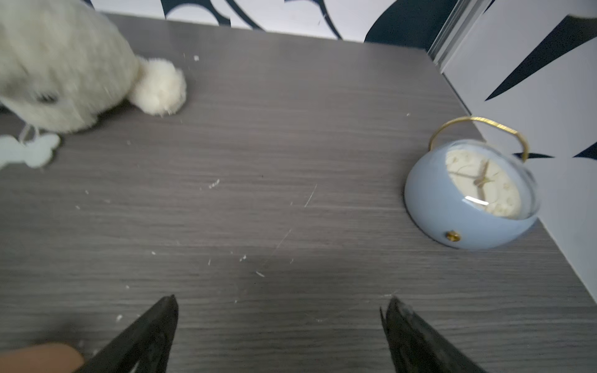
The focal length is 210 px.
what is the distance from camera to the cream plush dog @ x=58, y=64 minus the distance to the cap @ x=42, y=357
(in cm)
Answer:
4.0
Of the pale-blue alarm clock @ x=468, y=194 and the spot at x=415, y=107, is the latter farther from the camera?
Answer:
Yes
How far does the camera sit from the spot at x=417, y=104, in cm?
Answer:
30.2
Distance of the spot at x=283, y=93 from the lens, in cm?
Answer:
28.3
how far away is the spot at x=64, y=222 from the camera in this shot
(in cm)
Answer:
16.5
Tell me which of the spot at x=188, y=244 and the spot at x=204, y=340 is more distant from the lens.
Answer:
spot at x=188, y=244
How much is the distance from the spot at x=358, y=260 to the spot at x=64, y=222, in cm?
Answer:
23.7
